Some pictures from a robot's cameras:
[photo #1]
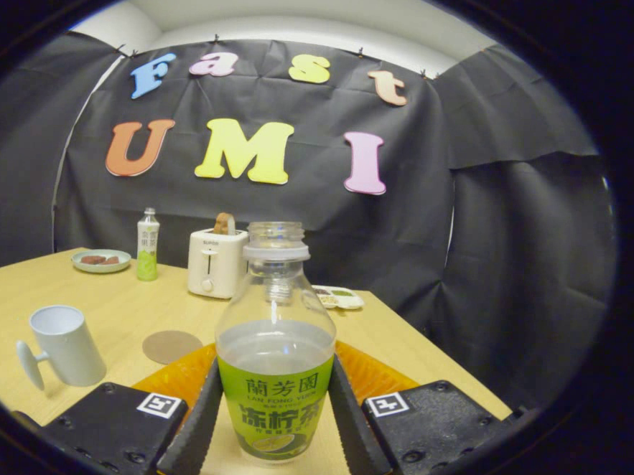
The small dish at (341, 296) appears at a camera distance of 59.3 cm.
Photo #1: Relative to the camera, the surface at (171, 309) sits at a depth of 36.7 cm.
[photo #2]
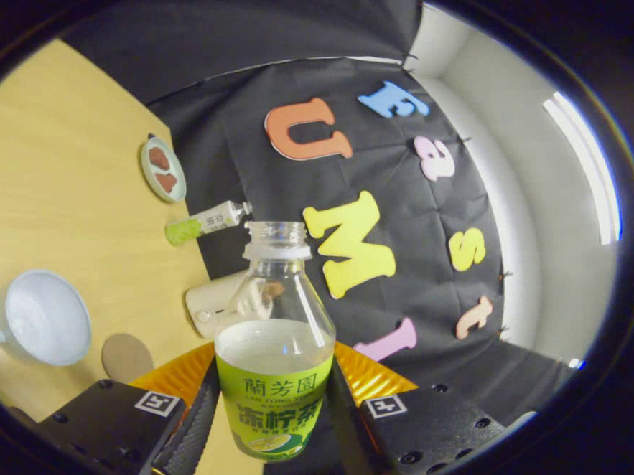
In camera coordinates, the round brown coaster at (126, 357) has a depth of 20.1 cm.
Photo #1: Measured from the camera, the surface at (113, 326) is 23.6 cm away.
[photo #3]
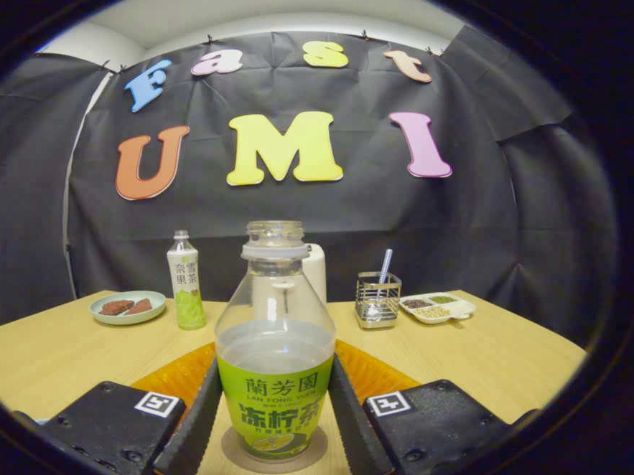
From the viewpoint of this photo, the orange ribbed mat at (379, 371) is 9.8 cm away.
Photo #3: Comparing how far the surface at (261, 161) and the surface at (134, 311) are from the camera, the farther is the surface at (261, 161).
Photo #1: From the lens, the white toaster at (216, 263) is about 46.7 cm away.
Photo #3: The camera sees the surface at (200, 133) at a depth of 59.3 cm.
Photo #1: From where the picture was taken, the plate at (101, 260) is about 45.9 cm away.
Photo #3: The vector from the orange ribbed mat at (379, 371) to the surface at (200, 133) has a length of 78.0 cm.
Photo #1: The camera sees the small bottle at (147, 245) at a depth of 45.9 cm.
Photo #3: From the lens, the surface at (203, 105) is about 59.7 cm away.
